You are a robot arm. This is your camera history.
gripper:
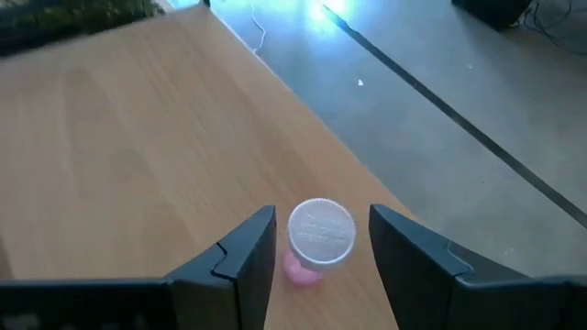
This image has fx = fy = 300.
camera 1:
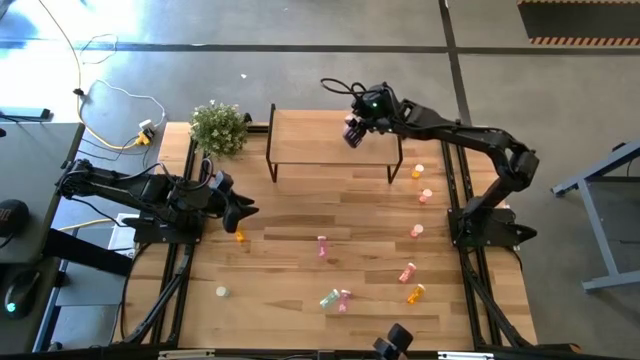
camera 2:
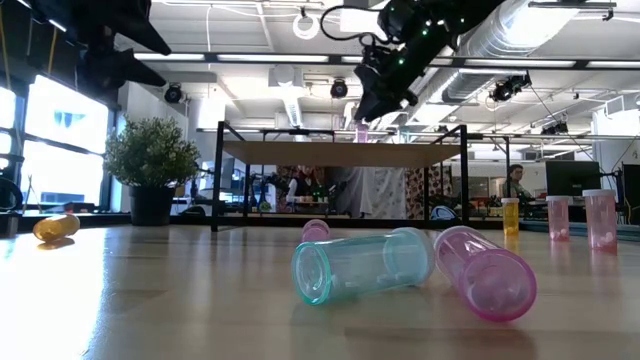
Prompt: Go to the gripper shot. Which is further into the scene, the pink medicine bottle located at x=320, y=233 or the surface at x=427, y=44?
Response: The surface at x=427, y=44 is the farther one.

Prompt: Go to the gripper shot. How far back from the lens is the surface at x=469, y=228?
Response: Approximately 49.3 inches.

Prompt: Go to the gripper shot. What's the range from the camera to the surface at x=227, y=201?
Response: It's about 7.1 inches away.

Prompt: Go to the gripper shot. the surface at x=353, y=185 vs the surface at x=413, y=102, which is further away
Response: The surface at x=413, y=102, by depth.

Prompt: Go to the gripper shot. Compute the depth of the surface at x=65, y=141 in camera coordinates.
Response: It's roughly 7.4 inches from the lens.

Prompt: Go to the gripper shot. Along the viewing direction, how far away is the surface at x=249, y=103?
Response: Roughly 8.7 inches from the viewpoint.

